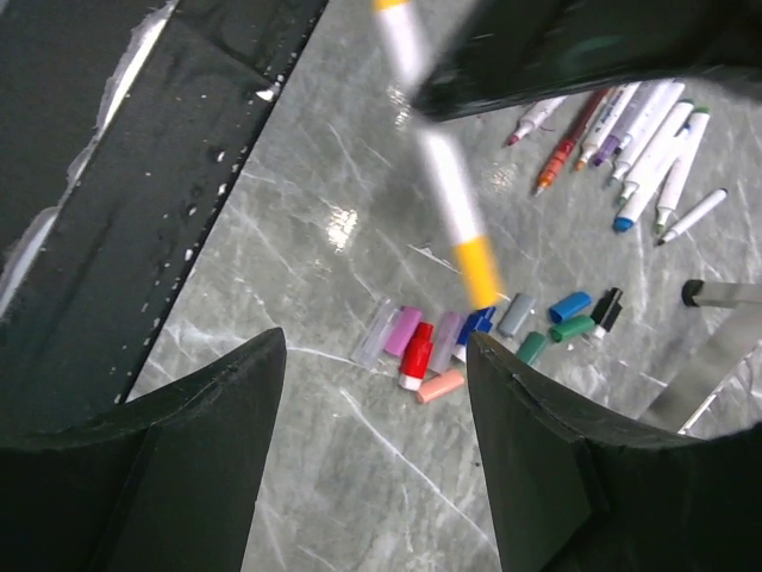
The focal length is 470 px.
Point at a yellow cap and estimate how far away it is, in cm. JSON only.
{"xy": [474, 256], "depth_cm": 18.3}
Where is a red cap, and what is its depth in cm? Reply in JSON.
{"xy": [417, 356], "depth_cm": 28.3}
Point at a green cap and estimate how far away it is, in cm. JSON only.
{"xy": [575, 327], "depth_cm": 32.9}
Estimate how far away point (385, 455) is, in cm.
29.0
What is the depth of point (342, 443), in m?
0.279
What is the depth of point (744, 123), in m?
0.407
